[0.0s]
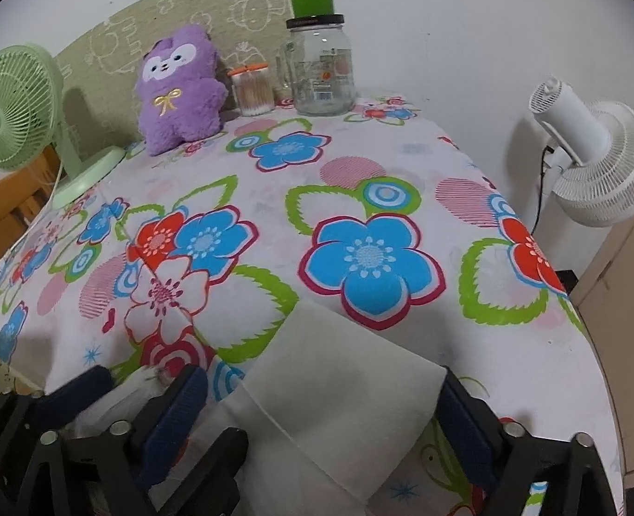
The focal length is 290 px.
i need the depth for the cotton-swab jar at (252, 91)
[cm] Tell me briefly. Roughly 37.3 centimetres from the viewpoint.
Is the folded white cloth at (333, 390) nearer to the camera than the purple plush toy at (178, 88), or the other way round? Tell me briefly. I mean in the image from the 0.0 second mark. The folded white cloth is nearer the lens.
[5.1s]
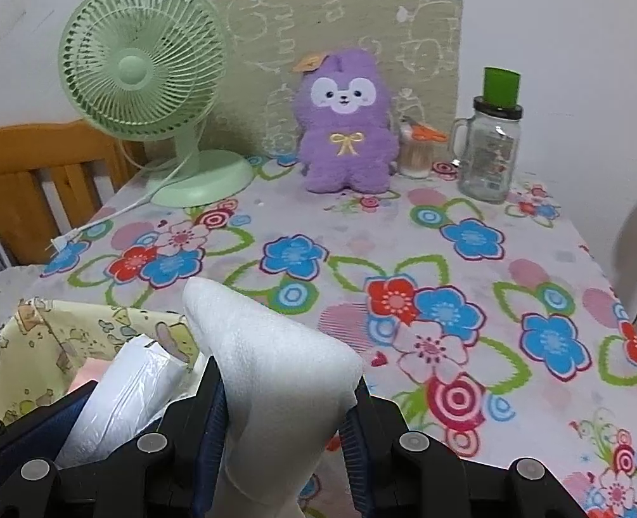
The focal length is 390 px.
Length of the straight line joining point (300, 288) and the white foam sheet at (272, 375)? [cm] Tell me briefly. I get 29.5 centimetres.
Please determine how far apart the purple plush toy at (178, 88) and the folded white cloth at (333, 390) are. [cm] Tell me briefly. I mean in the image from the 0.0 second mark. Approximately 41.4 centimetres.
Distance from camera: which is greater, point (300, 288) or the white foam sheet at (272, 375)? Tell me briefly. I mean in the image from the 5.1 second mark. Probably point (300, 288).
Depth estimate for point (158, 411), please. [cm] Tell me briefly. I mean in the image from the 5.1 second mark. It's about 11.8 centimetres away.
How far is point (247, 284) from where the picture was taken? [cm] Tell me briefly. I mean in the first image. Around 16.2 centimetres.
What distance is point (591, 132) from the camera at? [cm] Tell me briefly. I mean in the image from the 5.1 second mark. 58.1 centimetres from the camera.
